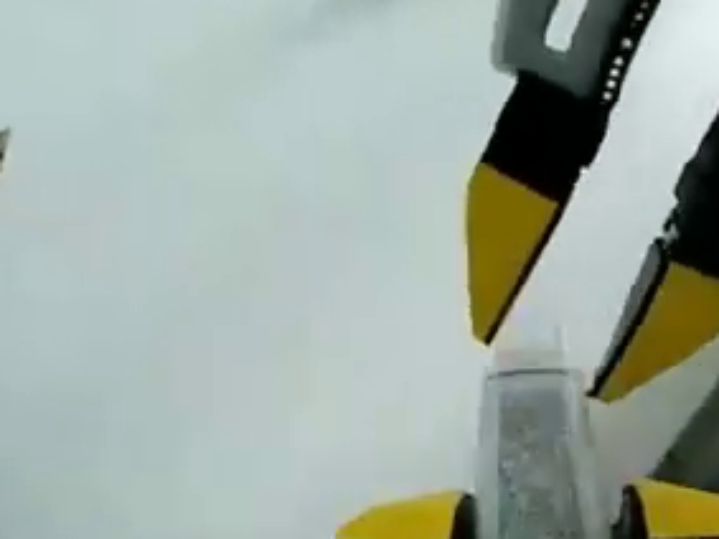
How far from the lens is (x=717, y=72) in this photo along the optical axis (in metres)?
0.311

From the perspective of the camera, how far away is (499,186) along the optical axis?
113mm

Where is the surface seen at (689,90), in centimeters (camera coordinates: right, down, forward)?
(21.4, -12.3, 29.6)

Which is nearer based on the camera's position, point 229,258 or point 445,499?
point 445,499

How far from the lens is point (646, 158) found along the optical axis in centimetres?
25.5

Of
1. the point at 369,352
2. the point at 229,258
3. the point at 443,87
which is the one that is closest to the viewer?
the point at 369,352

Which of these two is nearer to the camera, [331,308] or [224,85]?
[331,308]

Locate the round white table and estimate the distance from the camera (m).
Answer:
(184, 219), 0.259 m

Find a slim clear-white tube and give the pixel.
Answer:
(544, 499)

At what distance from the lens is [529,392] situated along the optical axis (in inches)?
5.11

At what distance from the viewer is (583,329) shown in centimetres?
19.8

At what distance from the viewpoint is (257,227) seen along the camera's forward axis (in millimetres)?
251

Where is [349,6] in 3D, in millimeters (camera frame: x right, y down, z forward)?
(-20, -203, 393)

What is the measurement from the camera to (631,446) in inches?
6.53

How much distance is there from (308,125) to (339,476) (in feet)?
0.626

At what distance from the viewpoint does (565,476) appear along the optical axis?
0.101 m

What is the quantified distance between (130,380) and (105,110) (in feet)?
0.694

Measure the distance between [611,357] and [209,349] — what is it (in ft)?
0.507

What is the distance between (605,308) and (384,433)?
10.3 centimetres
